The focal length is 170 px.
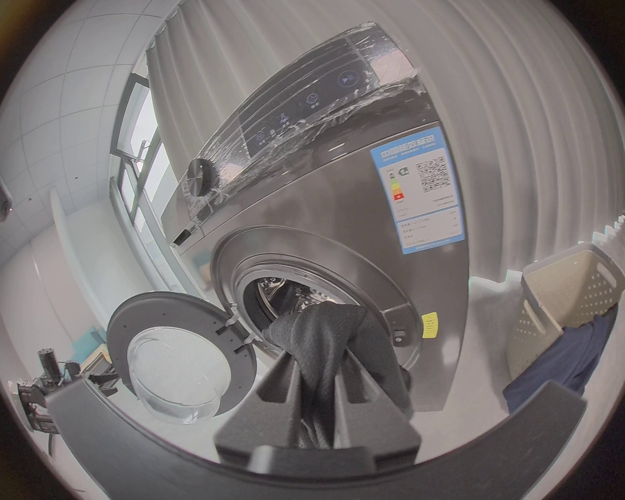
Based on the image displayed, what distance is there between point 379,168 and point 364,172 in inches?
0.55

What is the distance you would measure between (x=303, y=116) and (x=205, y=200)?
19.3 centimetres

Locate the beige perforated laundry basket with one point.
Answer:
[567,292]

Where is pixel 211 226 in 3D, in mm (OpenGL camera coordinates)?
(-173, 39, -262)

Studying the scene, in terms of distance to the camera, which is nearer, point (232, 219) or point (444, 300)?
point (444, 300)

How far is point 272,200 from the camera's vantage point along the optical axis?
0.193 meters

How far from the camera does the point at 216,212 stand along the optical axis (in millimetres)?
240

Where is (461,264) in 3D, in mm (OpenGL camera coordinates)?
(158, -16, -143)

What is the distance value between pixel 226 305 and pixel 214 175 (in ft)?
1.116

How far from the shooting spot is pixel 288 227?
0.205m

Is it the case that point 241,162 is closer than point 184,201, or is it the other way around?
point 241,162

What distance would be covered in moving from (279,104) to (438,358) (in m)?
0.418

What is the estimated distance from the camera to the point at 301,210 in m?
0.187

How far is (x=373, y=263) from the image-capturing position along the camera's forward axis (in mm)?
185

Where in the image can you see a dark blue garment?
(574, 365)

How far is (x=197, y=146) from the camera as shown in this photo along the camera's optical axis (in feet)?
2.630

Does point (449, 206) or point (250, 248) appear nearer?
point (449, 206)

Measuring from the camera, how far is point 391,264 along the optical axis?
17.6cm

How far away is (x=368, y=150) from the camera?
133 millimetres
